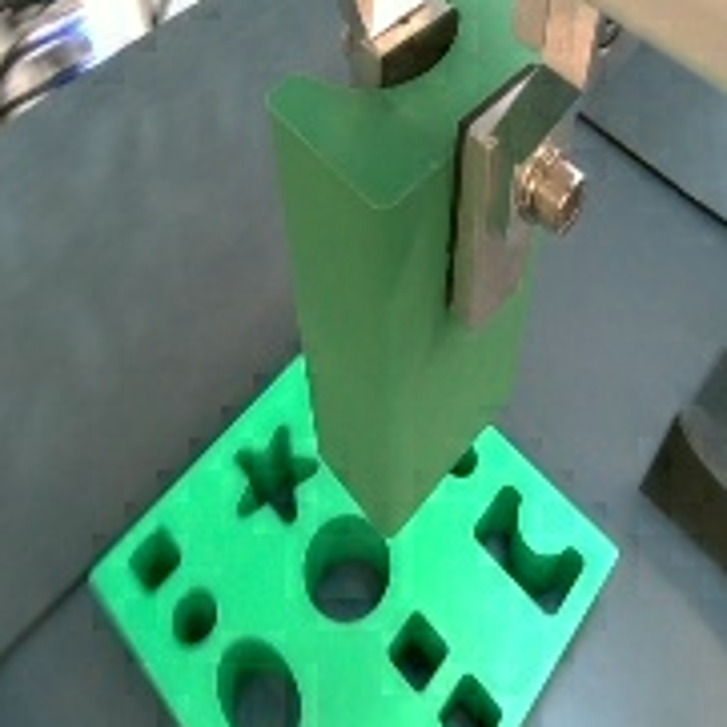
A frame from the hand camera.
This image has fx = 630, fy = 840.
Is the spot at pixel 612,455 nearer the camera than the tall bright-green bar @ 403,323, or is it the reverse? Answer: The tall bright-green bar @ 403,323
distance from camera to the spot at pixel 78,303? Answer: 42.1cm
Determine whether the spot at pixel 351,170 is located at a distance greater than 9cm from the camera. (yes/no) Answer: Yes
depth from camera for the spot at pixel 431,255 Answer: 13.4cm
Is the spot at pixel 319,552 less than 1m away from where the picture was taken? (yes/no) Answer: Yes
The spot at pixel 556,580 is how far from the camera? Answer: 40.1cm
